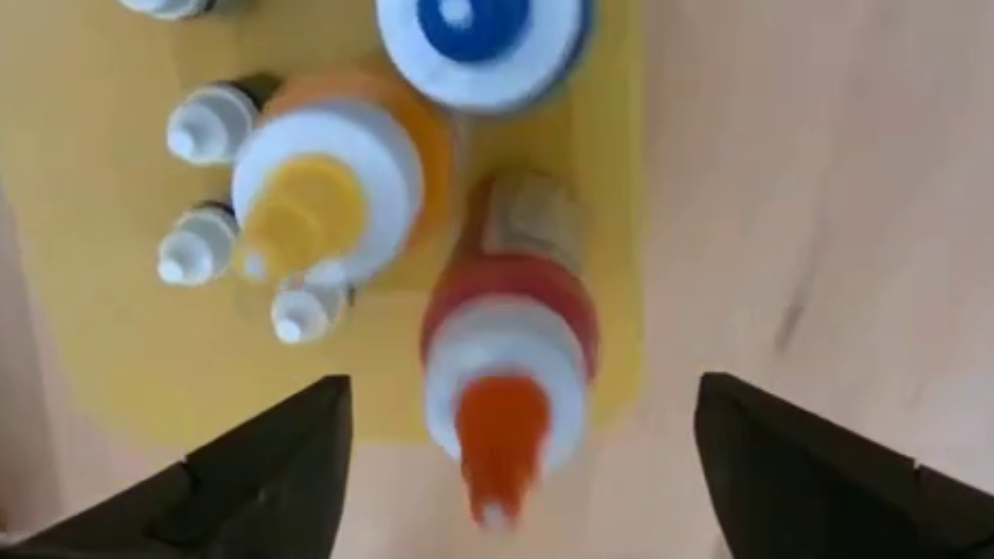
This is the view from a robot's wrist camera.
how much the gripper must go left-right, up-down and front-back for touching the yellow tray at column 25, row 148? 5.6 in to the left, 0.9 in up, 4.4 in forward
how do i move the hand so it points straight at the blue-topped bottle at column 479, row 3, left/right and up/down 0.3 in to the left, 2.3 in up
